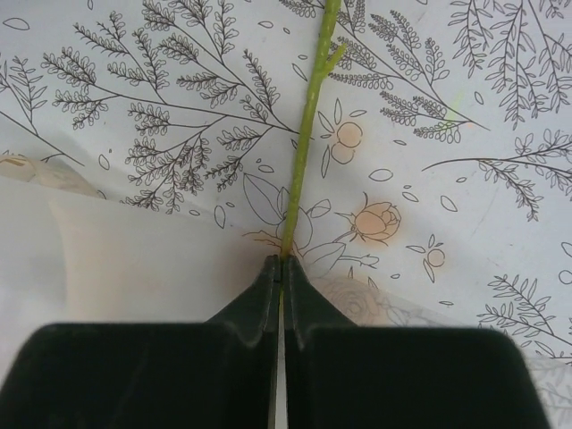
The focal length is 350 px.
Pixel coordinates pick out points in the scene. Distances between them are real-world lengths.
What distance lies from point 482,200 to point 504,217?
0.039 feet

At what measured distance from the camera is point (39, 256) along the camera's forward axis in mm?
158

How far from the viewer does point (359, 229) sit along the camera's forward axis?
0.492 feet

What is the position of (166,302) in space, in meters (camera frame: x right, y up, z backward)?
(-0.054, -0.038, -0.157)

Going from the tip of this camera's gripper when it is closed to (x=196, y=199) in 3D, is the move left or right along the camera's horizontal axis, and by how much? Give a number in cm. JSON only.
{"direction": "left", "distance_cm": 3.8}

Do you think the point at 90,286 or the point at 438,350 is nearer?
the point at 438,350

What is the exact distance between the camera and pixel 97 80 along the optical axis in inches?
5.91

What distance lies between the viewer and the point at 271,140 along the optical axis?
0.149m

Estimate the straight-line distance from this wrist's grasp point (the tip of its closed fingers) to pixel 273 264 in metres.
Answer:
0.017

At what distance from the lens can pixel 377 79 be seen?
0.472 ft

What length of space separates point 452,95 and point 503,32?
0.102 feet

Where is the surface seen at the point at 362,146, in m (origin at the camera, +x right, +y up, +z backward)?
(0.032, 0.030, -0.147)

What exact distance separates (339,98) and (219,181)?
6.1 centimetres

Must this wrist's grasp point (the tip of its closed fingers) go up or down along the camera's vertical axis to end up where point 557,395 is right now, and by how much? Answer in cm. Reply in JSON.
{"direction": "down", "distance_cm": 5.8}

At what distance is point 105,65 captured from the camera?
0.490 feet

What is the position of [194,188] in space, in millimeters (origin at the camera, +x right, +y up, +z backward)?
(-40, 13, -152)

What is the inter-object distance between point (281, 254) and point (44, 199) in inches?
4.30

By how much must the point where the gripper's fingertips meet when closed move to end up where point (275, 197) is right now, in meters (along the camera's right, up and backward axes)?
(-0.003, 0.028, -0.002)

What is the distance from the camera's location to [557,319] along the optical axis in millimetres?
149

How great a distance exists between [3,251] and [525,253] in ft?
0.758

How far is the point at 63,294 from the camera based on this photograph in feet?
0.523

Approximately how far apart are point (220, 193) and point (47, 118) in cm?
8.3

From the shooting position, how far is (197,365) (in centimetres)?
3.1

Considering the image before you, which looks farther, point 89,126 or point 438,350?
point 89,126

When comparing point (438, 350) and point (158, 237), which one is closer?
point (438, 350)
